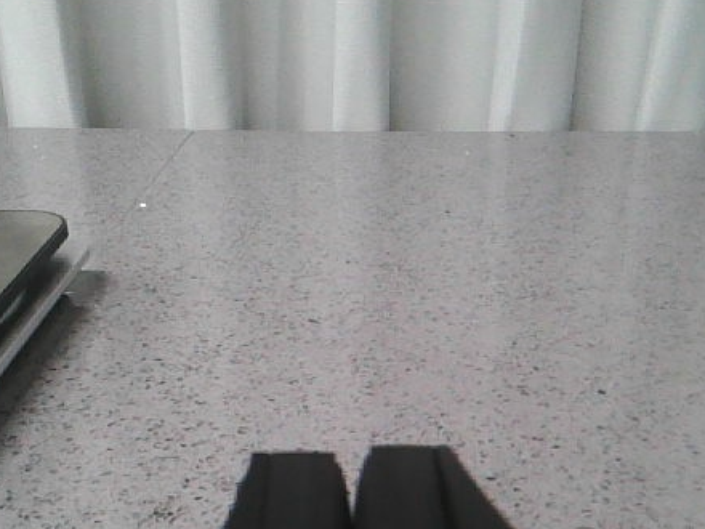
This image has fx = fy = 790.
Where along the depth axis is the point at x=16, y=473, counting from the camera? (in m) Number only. 0.259
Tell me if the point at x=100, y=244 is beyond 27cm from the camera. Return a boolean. True
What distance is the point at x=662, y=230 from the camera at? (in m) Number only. 0.474
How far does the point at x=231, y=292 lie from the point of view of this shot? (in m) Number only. 0.389
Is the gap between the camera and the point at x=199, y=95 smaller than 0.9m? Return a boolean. True
